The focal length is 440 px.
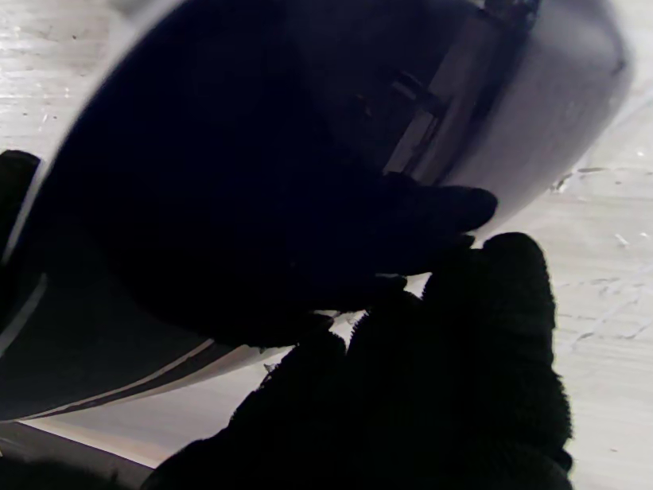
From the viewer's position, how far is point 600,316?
0.187 meters

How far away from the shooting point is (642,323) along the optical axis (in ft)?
0.614

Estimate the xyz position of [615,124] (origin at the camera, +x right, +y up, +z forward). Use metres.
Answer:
(0.077, 0.033, 0.130)

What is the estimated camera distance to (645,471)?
0.278m

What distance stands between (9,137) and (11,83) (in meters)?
0.027

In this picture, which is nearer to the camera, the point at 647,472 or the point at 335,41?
the point at 335,41

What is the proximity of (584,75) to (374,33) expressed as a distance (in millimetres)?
57

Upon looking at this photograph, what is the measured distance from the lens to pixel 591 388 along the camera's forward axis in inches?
8.86

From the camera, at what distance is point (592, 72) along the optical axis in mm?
117

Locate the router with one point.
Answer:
(309,125)

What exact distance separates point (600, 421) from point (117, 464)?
0.435 metres

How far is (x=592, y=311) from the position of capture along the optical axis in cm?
18.7

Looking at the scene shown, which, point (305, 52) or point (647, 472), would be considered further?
point (647, 472)

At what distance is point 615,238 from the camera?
6.29 inches

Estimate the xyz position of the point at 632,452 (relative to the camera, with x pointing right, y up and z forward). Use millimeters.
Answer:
(162, -111, 263)

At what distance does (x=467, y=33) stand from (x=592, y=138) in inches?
2.14

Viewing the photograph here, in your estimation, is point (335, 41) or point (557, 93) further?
point (557, 93)

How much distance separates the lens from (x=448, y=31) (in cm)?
10.0
